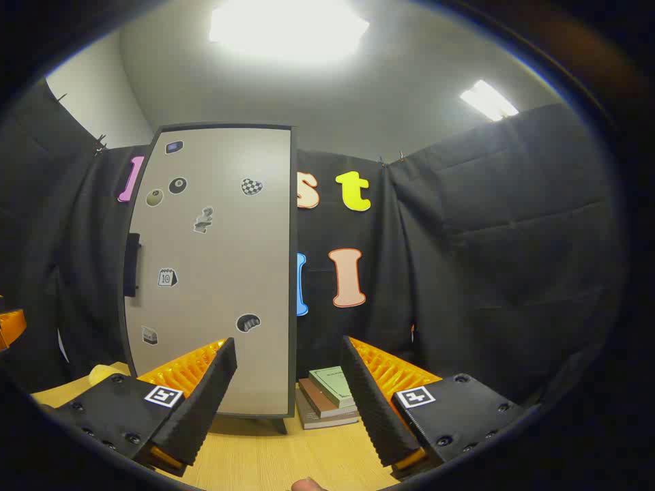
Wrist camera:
Nearer to camera: the point at (376, 332), or the closed grey sticker-dotted cabinet door near (213, 273)?
The closed grey sticker-dotted cabinet door near (213, 273).
Please report the distance between the lens and the point at (238, 258).
0.395 m.
Can you measure the black handle near (132, 265) to the point at (385, 127)?
2.533 m.
Estimate the distance from the camera to the point at (385, 127).
2.020 m.
What's the additional depth of the point at (463, 224) compared with the black handle near (132, 265)?
0.480 m.
Answer this for the image: the point at (263, 135) closer to the camera than the point at (397, 179)? Return a boolean.
True
